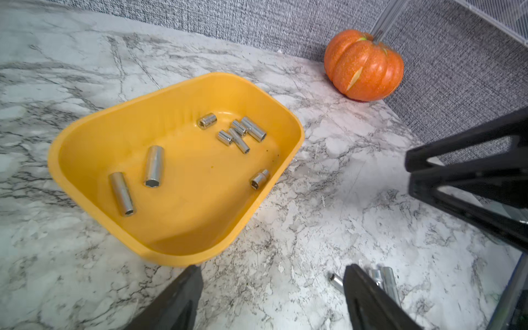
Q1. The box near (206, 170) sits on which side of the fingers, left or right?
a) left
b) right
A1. a

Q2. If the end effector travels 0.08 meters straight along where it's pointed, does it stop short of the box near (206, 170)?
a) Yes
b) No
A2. a

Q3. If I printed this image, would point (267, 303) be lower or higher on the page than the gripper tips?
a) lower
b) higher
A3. a

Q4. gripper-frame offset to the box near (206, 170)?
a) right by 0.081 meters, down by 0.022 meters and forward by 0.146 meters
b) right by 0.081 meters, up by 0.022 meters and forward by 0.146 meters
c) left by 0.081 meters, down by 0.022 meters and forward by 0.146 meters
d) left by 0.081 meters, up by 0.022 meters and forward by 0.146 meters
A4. c

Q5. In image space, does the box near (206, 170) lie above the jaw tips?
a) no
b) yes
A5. b

